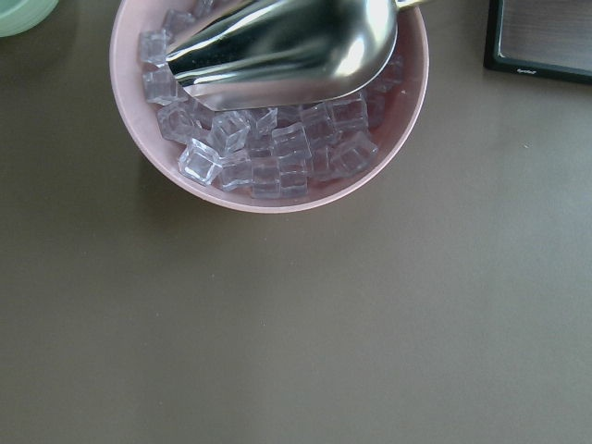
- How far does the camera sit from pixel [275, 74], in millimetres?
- 272 mm
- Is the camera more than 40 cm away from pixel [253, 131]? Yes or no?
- no
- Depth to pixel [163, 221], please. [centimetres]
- 35.5 cm
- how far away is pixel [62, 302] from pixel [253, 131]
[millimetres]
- 211 mm
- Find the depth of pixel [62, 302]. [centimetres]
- 34.8 cm
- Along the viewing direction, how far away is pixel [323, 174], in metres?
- 0.309 m
